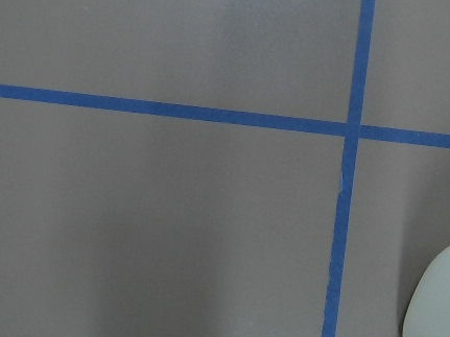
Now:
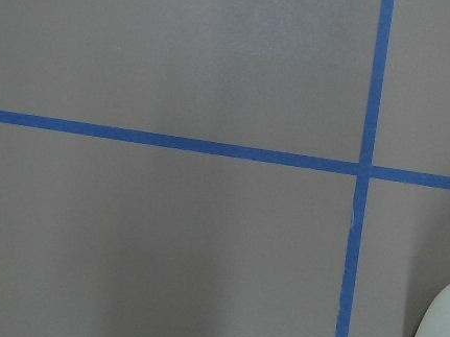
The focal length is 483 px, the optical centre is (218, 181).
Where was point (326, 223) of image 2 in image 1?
[313, 189]
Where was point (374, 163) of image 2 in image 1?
[363, 122]
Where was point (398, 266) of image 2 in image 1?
[390, 231]
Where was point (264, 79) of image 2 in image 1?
[243, 36]
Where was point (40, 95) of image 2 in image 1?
[3, 62]
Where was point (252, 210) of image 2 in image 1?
[234, 177]
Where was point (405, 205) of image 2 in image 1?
[397, 166]
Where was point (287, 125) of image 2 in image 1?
[269, 85]
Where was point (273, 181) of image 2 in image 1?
[255, 145]
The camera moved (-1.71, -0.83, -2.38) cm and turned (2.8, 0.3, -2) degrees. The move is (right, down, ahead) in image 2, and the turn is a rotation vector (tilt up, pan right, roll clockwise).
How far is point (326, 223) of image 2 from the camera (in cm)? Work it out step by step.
Same point in image 1: (313, 189)
Lens distortion: small
Corrected for the turn = (313, 189) rotated by (-2.8, -0.3, 2) degrees = (310, 216)
Disparity in x = 310 − 326 = -16 px
Pixels from centre = 310 − 218 = 92 px
Depth = (focal length × move right − pixels from centre × move ahead) / disparity = (483 × (-1.71) − 92 × (-2.38)) / (-16) = (-825.93 − (-218.96)) / (-16) = -606.97 / (-16) = 37.9 cm
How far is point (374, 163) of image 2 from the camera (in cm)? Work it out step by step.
Same point in image 1: (363, 122)
Lens distortion: small
Corrected for the turn = (363, 122) rotated by (-2.8, -0.3, 2) degrees = (361, 151)
Disparity in x = 361 − 374 = -13 px
Pixels from centre = 361 − 218 = 143 px
Depth = (focal length × move right − pixels from centre × move ahead) / disparity = (483 × (-1.71) − 143 × (-2.38)) / (-13) = (-825.93 − (-340.34)) / (-13) = -485.59 / (-13) = 37.4 cm
